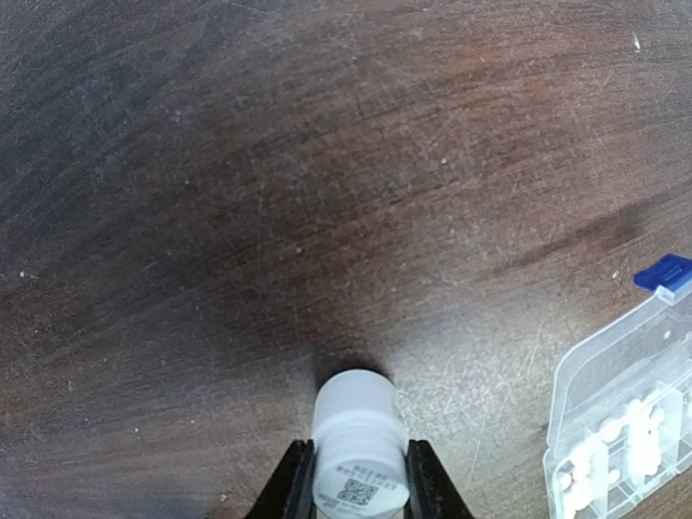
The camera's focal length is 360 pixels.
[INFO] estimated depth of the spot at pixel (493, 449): 0.138 meters
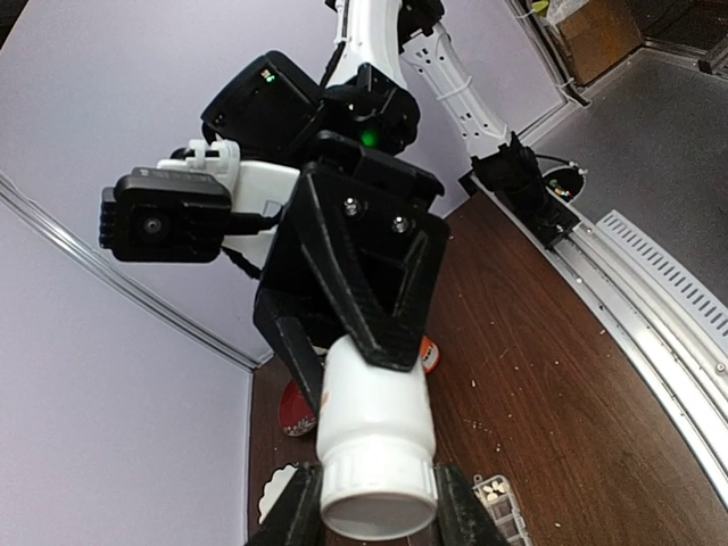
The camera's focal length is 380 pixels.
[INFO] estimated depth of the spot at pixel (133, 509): 0.495 meters
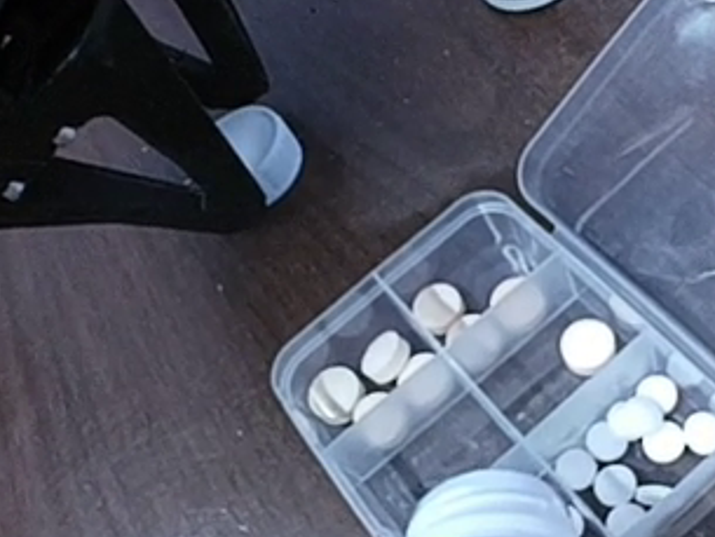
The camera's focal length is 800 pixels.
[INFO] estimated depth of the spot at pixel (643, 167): 0.175 meters
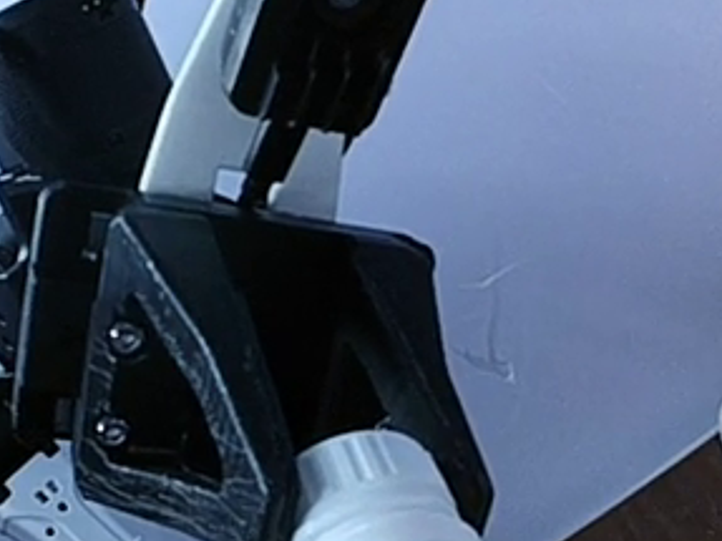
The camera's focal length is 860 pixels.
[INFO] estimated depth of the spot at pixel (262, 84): 0.180 meters
